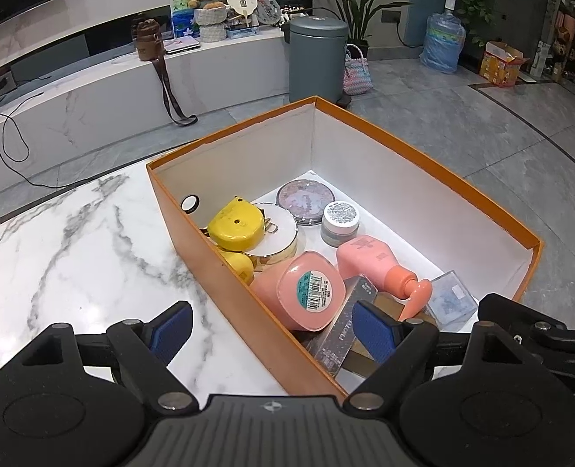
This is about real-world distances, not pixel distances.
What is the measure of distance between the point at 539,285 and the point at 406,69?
1.612m

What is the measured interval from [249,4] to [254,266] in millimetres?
1426

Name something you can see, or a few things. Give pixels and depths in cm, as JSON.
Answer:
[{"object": "pink pump bottle", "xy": [375, 262], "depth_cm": 28.6}, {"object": "yellow case", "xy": [237, 228], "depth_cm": 31.7}, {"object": "marble table", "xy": [52, 251], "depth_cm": 34.9}]

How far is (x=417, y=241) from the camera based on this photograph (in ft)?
1.158

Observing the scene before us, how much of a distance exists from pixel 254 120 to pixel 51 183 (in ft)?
3.935

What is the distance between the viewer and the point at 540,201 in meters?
1.049

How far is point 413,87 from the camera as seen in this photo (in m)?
1.652

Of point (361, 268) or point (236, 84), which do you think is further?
point (236, 84)

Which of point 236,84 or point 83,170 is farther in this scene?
point 236,84

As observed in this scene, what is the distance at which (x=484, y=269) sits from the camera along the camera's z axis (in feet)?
0.941

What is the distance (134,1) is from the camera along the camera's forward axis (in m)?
1.046

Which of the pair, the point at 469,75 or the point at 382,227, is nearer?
the point at 382,227

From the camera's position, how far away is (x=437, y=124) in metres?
1.371

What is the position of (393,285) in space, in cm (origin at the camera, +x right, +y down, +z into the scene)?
(9.1, 4.4, 26.7)

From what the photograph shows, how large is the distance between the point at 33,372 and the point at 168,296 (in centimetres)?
27.1

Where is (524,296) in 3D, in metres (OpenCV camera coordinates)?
(0.710, 0.189, 0.772)

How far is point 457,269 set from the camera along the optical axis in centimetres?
32.0

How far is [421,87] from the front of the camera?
166.3 cm
